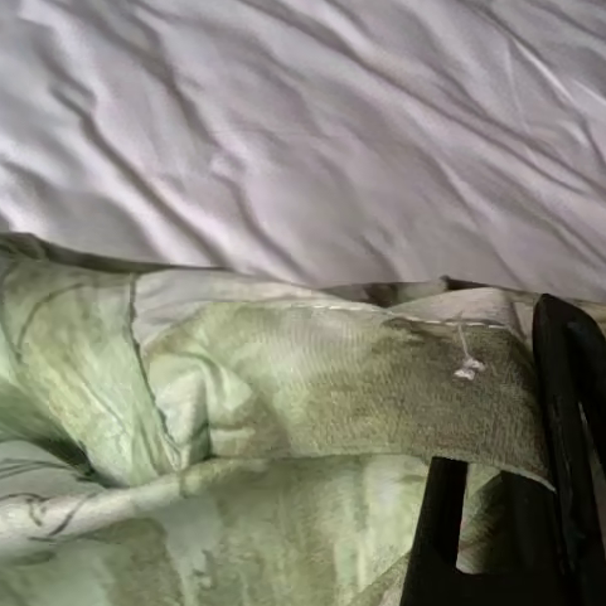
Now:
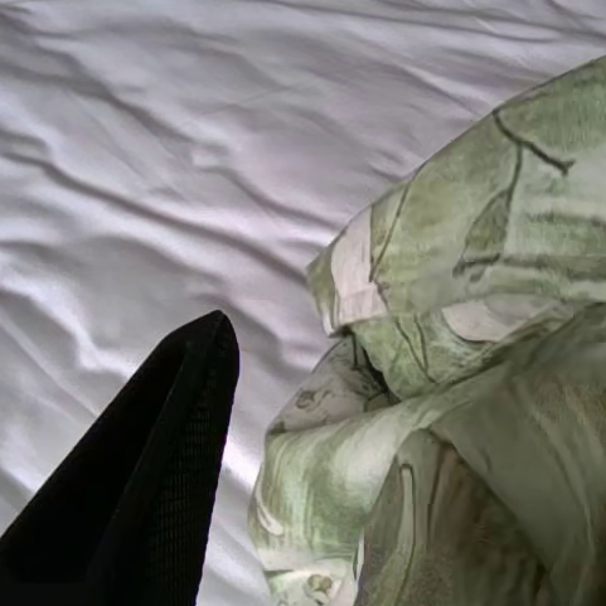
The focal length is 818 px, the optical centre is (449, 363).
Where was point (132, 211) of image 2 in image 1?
[137, 186]
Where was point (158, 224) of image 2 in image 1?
[152, 207]
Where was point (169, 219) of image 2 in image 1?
[164, 206]
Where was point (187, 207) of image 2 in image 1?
[184, 201]
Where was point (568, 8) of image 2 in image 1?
out of view
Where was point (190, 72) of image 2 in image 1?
[250, 89]
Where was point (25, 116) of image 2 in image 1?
[90, 69]
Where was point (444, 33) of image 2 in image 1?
[490, 147]
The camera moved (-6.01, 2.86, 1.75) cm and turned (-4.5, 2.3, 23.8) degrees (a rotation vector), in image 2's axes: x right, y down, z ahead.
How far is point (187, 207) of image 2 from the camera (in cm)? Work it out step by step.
Match in image 1: (184, 201)
Lens distortion: small
Corrected for the turn = (184, 201) rotated by (4.5, -2.3, -23.8) degrees = (87, 264)
Disparity in x = 87 − 187 = -100 px
Pixels from centre = 87 − 449 = -362 px
Depth = (focal length × move right − pixels from centre × move ahead) / disparity = (818 × (-6.01) − (-362) × 1.75) / (-100) = (-4916.18 − (-633.5)) / (-100) = -4282.68 / (-100) = 42.8 cm
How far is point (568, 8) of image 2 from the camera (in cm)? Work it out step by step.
Match in image 1: out of view, so can't triangulate
Depth by eye ≈ 54.2 cm
